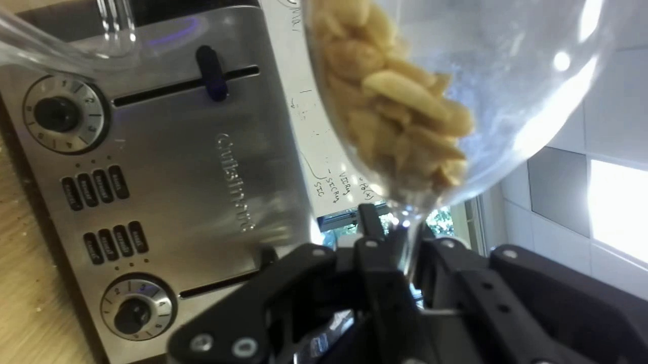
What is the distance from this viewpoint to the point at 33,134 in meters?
0.24

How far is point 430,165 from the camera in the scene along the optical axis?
11.6cm

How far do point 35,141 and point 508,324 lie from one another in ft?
0.93

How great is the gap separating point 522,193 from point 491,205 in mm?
387

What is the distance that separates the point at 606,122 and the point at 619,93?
0.19 metres

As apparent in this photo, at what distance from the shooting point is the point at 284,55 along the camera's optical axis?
104.4 centimetres

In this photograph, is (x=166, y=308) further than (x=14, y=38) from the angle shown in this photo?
Yes

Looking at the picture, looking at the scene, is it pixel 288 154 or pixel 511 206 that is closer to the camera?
pixel 288 154

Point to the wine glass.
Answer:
[400, 116]

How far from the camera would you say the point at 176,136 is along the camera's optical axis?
0.824 feet

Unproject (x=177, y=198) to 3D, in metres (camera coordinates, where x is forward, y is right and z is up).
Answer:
(0.258, -0.101, -0.011)

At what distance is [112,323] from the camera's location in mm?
265

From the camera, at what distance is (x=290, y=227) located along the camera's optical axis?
0.27 meters

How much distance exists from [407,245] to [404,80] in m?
0.06

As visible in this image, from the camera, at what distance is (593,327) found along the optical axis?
0.324ft

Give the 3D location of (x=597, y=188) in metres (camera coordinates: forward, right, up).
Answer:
(2.352, 1.724, -0.029)

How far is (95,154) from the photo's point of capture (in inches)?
9.75

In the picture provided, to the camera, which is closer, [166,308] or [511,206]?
[166,308]
